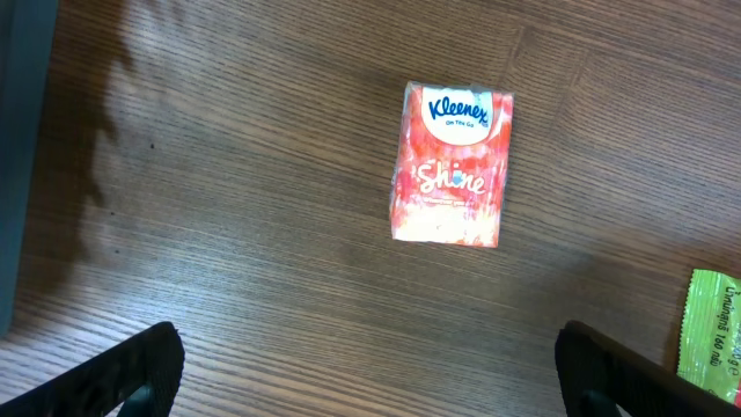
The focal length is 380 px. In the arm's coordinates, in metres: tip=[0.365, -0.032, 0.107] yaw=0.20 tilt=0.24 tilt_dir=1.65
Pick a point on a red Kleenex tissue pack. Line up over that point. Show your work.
Red Kleenex tissue pack: at (455, 162)
Spot straight below the gripper: (363, 222)
Error right in the picture ≈ 0.042 m
Error up in the picture ≈ 0.037 m
Picture right, in the arm's axes = (cos(yaw), sin(yaw)) = (cos(0.20), sin(0.20)) = (0.980, 0.199)
Picture up, in the arm's axes = (-sin(yaw), cos(yaw)) = (-0.199, 0.980)
Move = error right * picture right + error up * picture up = 0.042 * (0.980, 0.199) + 0.037 * (-0.199, 0.980) = (0.034, 0.045) m
New position = tip + move = (0.365, -0.032) + (0.034, 0.045) = (0.399, 0.013) m
Length of the move = sqrt(0.034^2 + 0.045^2) = 0.056 m
Lined up already (within 0.02 m)? 0.056 >= 0.02, so no
